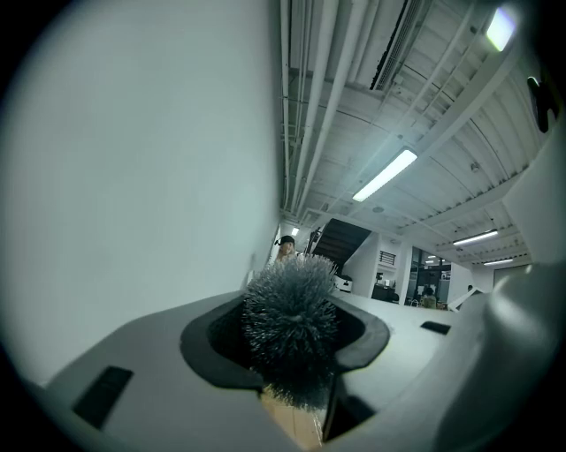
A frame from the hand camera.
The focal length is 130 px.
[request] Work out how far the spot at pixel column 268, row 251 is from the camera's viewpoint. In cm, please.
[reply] 335.6 cm.
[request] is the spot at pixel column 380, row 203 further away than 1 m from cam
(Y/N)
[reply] Y.
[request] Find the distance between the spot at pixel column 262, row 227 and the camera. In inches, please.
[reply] 78.1 in.
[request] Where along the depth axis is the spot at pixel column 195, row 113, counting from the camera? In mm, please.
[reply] 337 mm.
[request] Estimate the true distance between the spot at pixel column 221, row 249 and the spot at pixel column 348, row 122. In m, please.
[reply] 1.785 m.
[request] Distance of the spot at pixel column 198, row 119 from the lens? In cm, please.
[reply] 36.2 cm.
